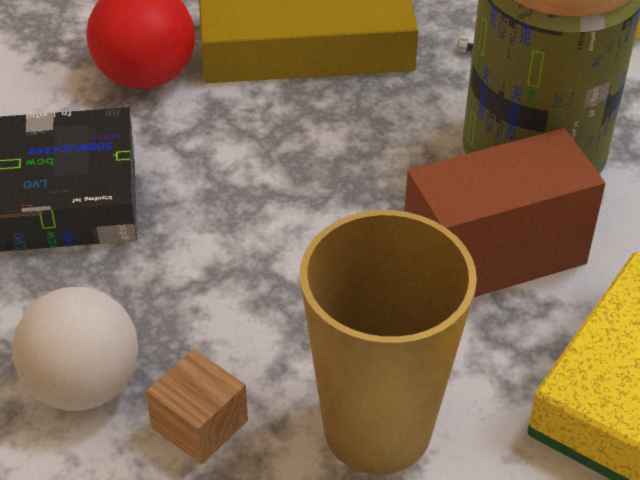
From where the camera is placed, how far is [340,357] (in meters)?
0.53

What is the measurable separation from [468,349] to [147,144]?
0.22 meters

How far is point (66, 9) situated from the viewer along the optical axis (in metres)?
0.83

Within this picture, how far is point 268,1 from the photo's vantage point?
781 millimetres

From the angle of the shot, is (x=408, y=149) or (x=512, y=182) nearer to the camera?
(x=512, y=182)

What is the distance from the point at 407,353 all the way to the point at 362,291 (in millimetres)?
71

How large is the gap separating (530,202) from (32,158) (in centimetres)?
25.9

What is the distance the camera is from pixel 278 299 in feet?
2.19

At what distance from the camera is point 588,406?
0.58 m

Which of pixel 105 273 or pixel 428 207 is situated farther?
pixel 105 273

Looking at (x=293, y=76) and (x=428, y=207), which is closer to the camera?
(x=428, y=207)

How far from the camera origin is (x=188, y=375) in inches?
23.56

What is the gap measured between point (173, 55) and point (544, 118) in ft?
0.70

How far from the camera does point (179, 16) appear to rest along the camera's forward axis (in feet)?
2.45

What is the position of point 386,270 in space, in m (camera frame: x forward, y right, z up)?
(0.576, 0.029, -0.013)

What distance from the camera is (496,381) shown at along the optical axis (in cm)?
63.2

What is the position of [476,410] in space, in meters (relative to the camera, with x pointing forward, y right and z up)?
(0.621, 0.073, -0.080)
